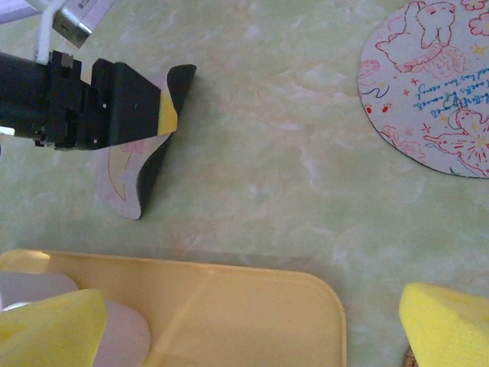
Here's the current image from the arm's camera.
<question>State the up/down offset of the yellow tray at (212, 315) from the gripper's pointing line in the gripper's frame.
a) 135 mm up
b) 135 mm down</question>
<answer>b) 135 mm down</answer>
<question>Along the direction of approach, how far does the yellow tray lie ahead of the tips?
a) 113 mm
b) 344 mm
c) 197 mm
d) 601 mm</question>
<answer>a) 113 mm</answer>
